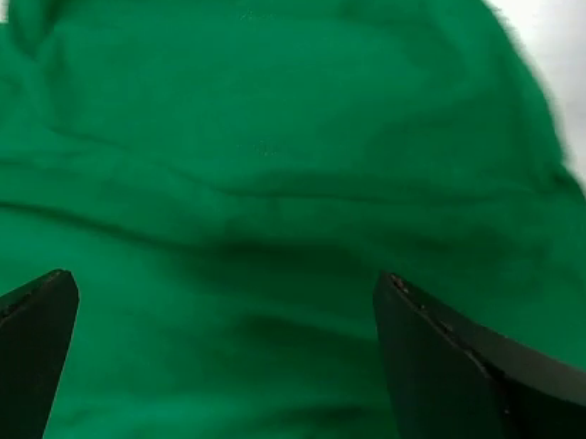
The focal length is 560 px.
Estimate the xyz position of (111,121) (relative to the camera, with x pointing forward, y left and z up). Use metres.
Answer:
(0.212, 0.071, 0.038)

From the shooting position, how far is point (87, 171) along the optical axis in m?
0.22

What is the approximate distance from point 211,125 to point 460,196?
0.09 meters

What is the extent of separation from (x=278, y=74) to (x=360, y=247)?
72mm

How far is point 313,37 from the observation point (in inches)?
7.77

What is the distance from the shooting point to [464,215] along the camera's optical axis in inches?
8.08

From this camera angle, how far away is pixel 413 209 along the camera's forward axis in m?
0.21

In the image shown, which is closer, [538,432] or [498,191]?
[538,432]

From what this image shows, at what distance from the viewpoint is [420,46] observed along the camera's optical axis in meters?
0.19

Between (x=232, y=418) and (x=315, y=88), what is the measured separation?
0.14m

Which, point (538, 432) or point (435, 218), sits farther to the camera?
point (435, 218)

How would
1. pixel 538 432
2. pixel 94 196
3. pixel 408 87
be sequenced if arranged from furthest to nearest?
pixel 94 196 → pixel 408 87 → pixel 538 432

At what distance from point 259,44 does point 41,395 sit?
0.14 metres

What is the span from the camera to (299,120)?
0.20 meters

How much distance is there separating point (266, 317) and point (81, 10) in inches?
5.50

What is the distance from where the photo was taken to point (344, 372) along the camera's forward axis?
22.8 cm

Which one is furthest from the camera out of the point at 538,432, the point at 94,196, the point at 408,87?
the point at 94,196

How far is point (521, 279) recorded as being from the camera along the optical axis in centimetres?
20.8

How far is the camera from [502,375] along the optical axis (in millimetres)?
83

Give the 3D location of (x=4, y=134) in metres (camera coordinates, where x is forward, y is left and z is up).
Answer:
(0.218, 0.118, 0.035)

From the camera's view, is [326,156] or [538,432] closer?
[538,432]

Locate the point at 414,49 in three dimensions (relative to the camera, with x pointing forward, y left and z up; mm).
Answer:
(194, -41, 58)

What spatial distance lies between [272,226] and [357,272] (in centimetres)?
3.7
